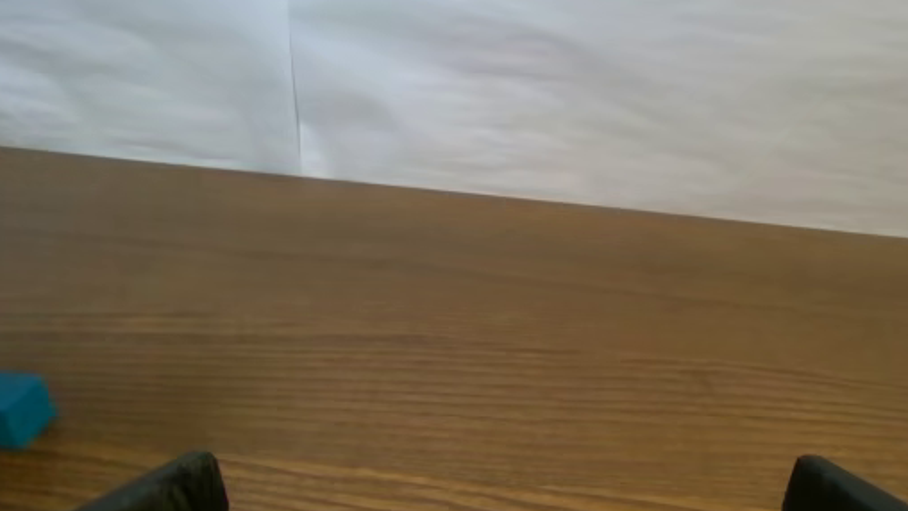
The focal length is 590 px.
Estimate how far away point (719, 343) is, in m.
0.440
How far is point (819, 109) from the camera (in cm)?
57.9
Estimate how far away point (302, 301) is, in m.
0.441
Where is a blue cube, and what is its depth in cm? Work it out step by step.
Location: (6, 408)
Edge pixels: (5, 374), (5, 449)
Span in the image = 449 - 374 = 75 px
Real span ~ 3.9 cm
Distance = focal length * real span / span in the image = 590 * 3.9 / 75 = 30.7 cm
